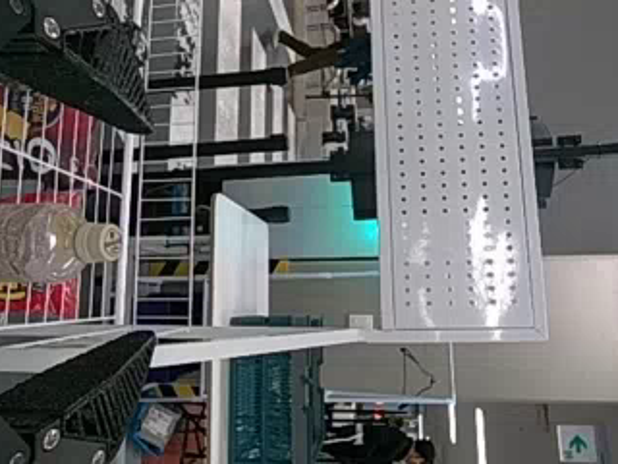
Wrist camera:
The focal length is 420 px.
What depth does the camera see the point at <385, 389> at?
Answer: 202 centimeters.
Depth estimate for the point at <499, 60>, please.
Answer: Roughly 53 centimeters from the viewpoint.
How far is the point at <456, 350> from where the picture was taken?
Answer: The depth is 202 centimeters.
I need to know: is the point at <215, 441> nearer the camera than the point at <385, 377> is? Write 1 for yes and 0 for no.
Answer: 1
